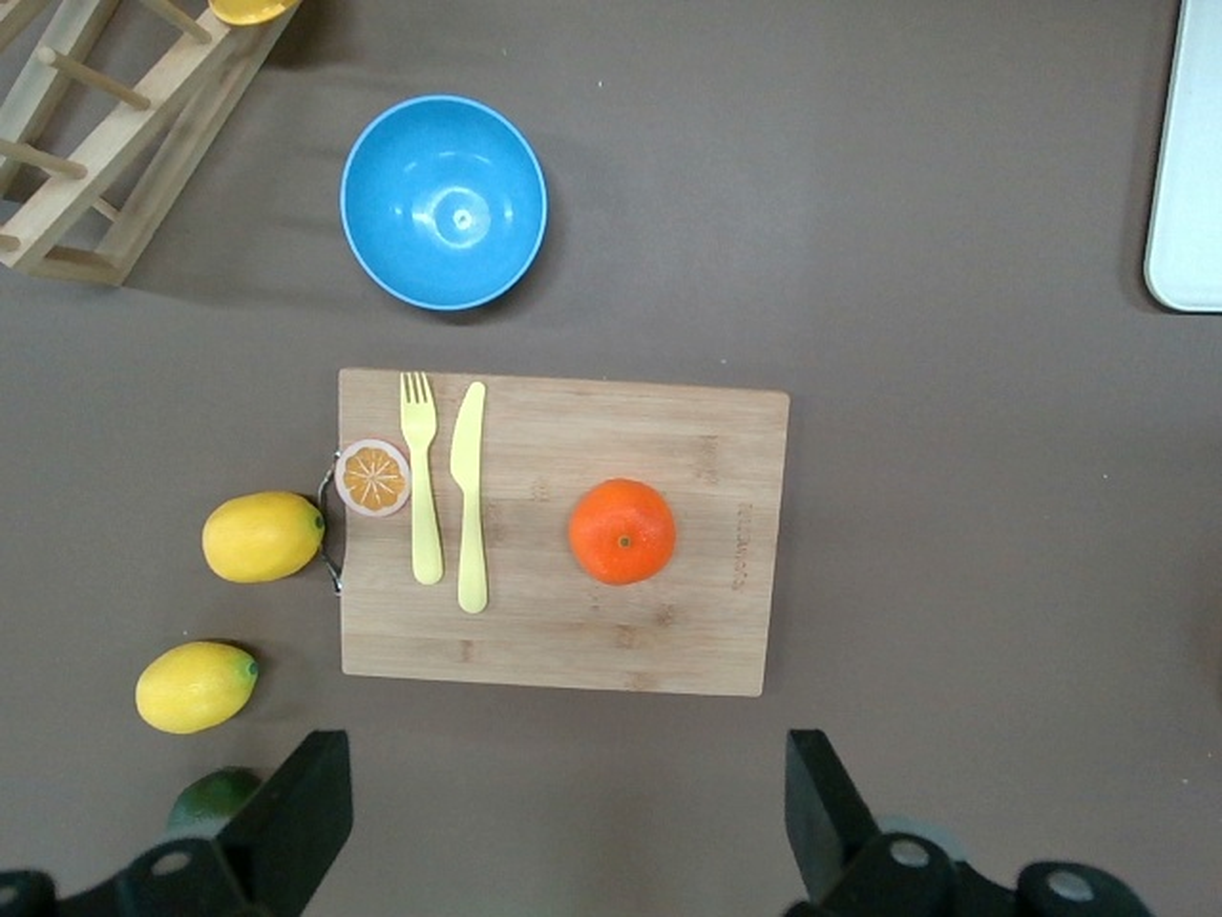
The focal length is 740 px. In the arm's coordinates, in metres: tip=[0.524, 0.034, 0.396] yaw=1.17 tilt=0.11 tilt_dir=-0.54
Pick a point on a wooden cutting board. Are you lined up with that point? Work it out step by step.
Wooden cutting board: at (684, 631)
Where the gripper would land: (610, 448)
Error right in the image ≈ 0.054 m
Error up in the image ≈ -0.142 m
Image right, in the arm's axes = (cos(yaw), sin(yaw)) = (cos(1.17), sin(1.17)) = (0.390, 0.921)
Image up, in the arm's axes = (-sin(yaw), cos(yaw)) = (-0.921, 0.390)
Move = error right · image right + error up · image up = 0.054 · (0.390, 0.921) + (-0.142) · (-0.921, 0.390) = (0.152, -0.006) m
New position = tip + move = (0.524, 0.034) + (0.152, -0.006) = (0.676, 0.028) m
Distance to move = √(0.152² + (-0.006)²) = 0.152 m
Lined up (within 0.02 m)? 0.152 ≥ 0.02, so no
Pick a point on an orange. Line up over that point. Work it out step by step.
Orange: at (621, 526)
Where the gripper would land: (610, 448)
Error right in the image ≈ 0.008 m
Error up in the image ≈ -0.042 m
Image right, in the arm's axes = (cos(yaw), sin(yaw)) = (cos(1.17), sin(1.17)) = (0.390, 0.921)
Image up, in the arm's axes = (-sin(yaw), cos(yaw)) = (-0.921, 0.390)
Move = error right · image right + error up · image up = 0.008 · (0.390, 0.921) + (-0.042) · (-0.921, 0.390) = (0.042, -0.009) m
New position = tip + move = (0.524, 0.034) + (0.042, -0.009) = (0.566, 0.025) m
Distance to move = √(0.042² + (-0.009)²) = 0.043 m
Already lined up (within 0.02 m)? 0.043 ≥ 0.02, so no
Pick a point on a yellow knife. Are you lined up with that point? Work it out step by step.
Yellow knife: at (468, 430)
Where the gripper would land: (610, 448)
Error right in the image ≈ -0.103 m
Error up in the image ≈ 0.016 m
Image right, in the arm's axes = (cos(yaw), sin(yaw)) = (cos(1.17), sin(1.17)) = (0.390, 0.921)
Image up, in the arm's axes = (-sin(yaw), cos(yaw)) = (-0.921, 0.390)
Move = error right · image right + error up · image up = -0.103 · (0.390, 0.921) + 0.016 · (-0.921, 0.390) = (-0.055, -0.089) m
New position = tip + move = (0.524, 0.034) + (-0.055, -0.089) = (0.469, -0.055) m
Distance to move = √((-0.055)² + (-0.089)²) = 0.105 m
Lined up (within 0.02 m)? 0.105 ≥ 0.02, so no
